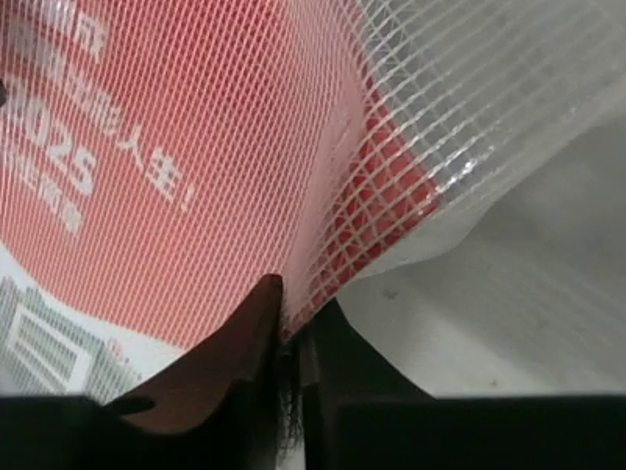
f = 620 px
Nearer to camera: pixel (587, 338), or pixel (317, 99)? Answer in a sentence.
Looking at pixel (587, 338) and pixel (317, 99), the camera sits closer to pixel (587, 338).
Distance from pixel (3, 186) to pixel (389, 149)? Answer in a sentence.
The 3D distance between pixel (389, 149) and pixel (3, 186) comes to 20.4 centimetres.
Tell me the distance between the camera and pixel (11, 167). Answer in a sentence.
The distance between the camera and pixel (11, 167) comes out to 25.6 centimetres.
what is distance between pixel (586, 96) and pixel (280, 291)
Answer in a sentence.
Pixel (586, 96) and pixel (280, 291) are 7.2 centimetres apart.
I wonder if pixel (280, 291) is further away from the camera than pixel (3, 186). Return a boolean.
false
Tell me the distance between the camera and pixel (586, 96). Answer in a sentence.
The distance between the camera and pixel (586, 96) comes out to 11.3 centimetres.
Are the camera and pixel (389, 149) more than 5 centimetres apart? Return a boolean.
true
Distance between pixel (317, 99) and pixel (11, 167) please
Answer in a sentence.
The Euclidean distance from pixel (317, 99) to pixel (11, 167) measures 16.5 centimetres.
